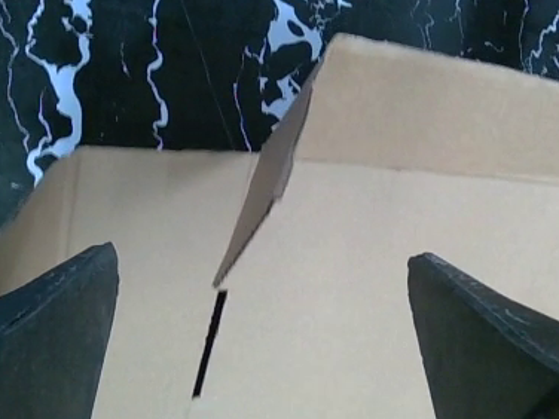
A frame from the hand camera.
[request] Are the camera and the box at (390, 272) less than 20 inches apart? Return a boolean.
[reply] true
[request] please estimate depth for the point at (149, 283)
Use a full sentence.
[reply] Looking through the camera, the point at (149, 283) is about 8.6 inches away.
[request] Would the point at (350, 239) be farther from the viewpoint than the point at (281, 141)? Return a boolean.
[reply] true
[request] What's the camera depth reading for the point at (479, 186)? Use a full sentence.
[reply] From the viewpoint of this photo, the point at (479, 186) is 9.9 inches away.
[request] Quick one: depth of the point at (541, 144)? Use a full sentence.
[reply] The image puts the point at (541, 144) at a depth of 9.0 inches.
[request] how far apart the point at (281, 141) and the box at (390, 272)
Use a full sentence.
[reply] The 3D distance between the point at (281, 141) and the box at (390, 272) comes to 4.1 inches.
